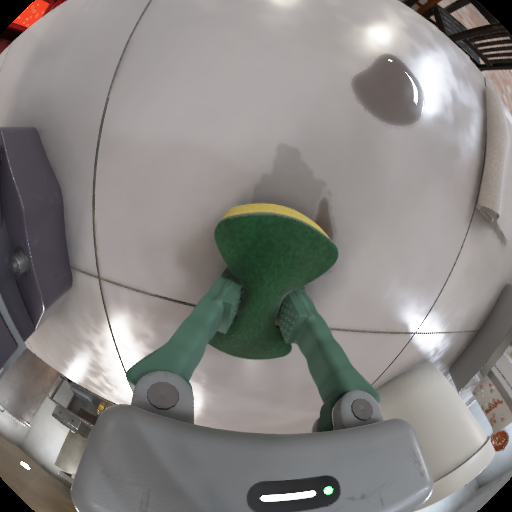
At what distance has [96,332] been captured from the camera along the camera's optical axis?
0.566 feet

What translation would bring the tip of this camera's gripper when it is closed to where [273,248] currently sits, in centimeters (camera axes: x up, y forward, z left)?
(2.3, -3.9, -0.5)

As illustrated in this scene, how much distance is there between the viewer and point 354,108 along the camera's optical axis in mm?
94

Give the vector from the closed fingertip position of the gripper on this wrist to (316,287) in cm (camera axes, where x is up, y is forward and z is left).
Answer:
(-0.3, 1.0, -4.1)

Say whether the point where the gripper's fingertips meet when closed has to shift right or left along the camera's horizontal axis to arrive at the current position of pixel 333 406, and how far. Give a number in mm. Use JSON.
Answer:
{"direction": "right", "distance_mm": 25}

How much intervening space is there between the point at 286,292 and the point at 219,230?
0.157 ft

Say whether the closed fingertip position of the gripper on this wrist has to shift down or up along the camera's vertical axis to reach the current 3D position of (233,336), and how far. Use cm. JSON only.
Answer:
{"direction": "down", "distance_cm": 3.1}

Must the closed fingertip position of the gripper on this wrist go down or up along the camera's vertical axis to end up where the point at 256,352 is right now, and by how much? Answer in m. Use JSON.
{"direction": "down", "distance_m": 0.045}

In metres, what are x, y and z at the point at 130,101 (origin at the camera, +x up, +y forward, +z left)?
(0.104, 0.090, 0.084)

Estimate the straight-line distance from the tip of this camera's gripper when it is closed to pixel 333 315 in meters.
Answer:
0.071

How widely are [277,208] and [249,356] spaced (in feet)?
0.324

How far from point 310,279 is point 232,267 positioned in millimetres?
41

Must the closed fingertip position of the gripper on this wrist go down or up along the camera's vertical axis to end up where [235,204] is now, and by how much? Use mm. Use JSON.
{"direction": "up", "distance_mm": 51}

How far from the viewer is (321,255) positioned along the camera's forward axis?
0.321 ft

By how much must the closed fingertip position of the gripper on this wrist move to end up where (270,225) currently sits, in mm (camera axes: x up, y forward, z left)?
(34, -43, -4)

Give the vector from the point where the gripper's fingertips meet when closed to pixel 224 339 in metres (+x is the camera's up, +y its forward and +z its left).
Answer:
(-0.034, -0.012, 0.023)

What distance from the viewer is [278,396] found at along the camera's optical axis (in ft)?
0.683

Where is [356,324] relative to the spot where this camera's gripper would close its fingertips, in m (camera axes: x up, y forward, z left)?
(-0.042, 0.026, -0.087)

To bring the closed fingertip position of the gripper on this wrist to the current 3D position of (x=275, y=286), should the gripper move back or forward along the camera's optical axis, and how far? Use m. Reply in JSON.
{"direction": "back", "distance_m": 0.031}

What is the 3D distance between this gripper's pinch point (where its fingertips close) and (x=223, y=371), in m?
0.118
